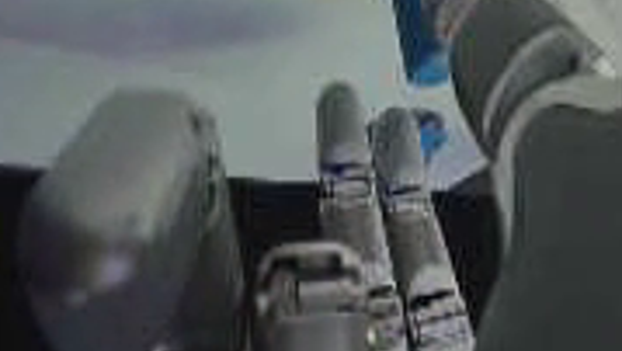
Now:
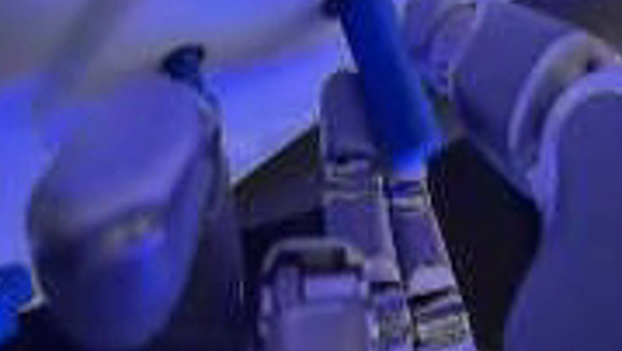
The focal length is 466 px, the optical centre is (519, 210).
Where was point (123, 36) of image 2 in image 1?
out of view
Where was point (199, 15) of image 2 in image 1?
out of view
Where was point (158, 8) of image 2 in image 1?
out of view
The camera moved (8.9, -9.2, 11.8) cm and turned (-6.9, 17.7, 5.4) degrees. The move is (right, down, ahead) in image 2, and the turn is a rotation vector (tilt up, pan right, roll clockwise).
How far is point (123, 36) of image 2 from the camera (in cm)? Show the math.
Same point in image 1: out of view, so can't triangulate
Depth by eye ≈ 7.5 cm
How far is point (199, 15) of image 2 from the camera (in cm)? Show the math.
Same point in image 1: out of view, so can't triangulate
Depth by eye ≈ 8.6 cm
